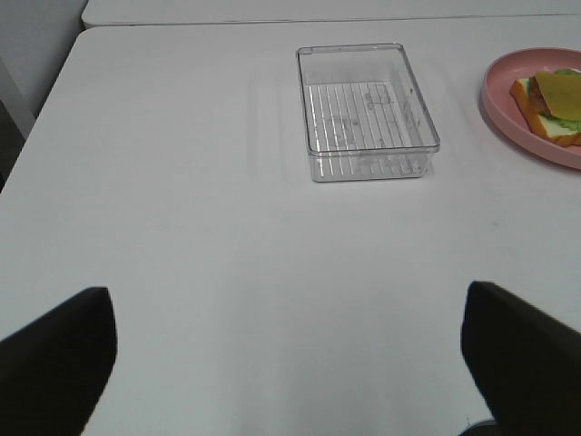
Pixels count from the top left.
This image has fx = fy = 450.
distance camera to the point at 308,24 = 68.2 cm
distance from camera to the point at 428,38 = 65.8 cm
the point at 38,268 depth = 40.6 cm
